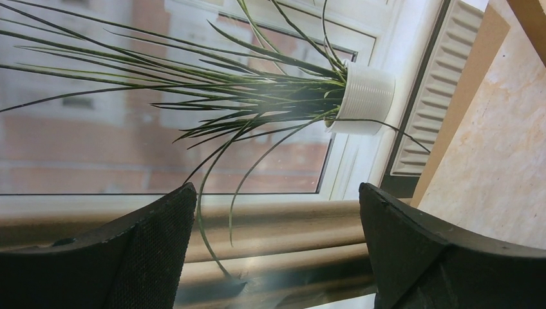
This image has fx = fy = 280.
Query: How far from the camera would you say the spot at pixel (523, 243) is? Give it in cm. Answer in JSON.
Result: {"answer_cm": 42.0}
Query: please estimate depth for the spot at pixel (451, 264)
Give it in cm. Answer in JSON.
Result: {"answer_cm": 7.1}
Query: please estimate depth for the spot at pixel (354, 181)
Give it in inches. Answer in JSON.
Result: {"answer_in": 8.6}
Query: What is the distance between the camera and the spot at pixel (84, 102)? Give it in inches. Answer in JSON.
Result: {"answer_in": 5.0}
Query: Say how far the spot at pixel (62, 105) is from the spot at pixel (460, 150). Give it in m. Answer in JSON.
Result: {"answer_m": 0.311}
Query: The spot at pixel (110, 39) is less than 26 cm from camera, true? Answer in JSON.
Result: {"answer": true}
